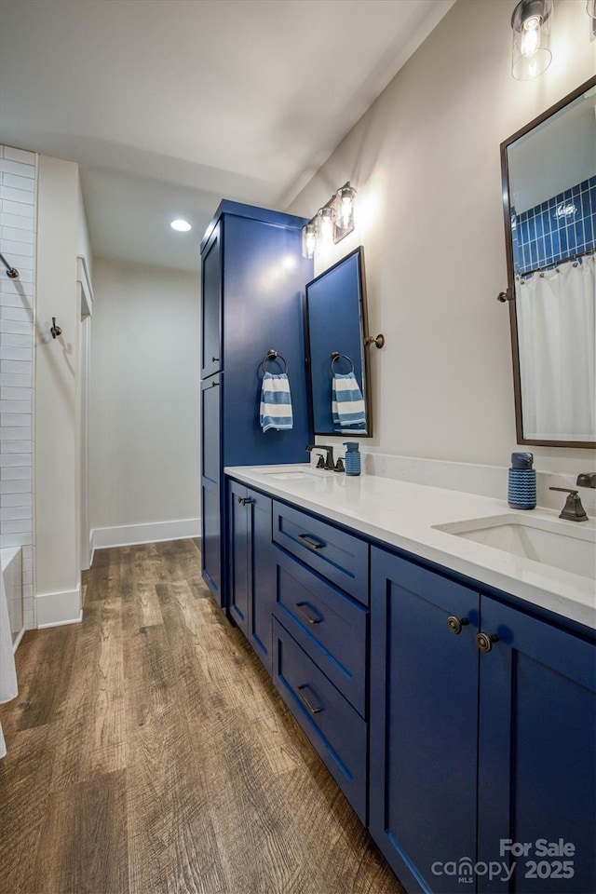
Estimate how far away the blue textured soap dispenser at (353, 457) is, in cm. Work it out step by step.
Edge pixels: (352, 442), (352, 476)
Real size ≈ 16.3 cm
Size in the image = 476 - 442 = 34 px
Focal length ≈ 400 px
Depth = focal length * real size / size in the image = 400 * 16.3 / 34 = 191.8 cm
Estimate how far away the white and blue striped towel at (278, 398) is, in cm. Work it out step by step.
Edge pixels: (273, 373), (277, 430)
Real size ≈ 32.7 cm
Size in the image = sqrt((277 - 273)^2 + (430 - 373)^2) = 57 px
Depth = focal length * real size / size in the image = 400 * 32.7 / 57 = 229.5 cm
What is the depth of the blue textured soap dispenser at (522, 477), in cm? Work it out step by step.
Edge pixels: (522, 451), (522, 510)
Real size ≈ 16.6 cm
Size in the image = 510 - 451 = 59 px
Depth = focal length * real size / size in the image = 400 * 16.6 / 59 = 112.5 cm
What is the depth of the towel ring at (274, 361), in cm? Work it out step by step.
Edge pixels: (260, 365), (287, 365)
Real size ≈ 16.1 cm
Size in the image = 287 - 260 = 27 px
Depth = focal length * real size / size in the image = 400 * 16.1 / 27 = 238.5 cm
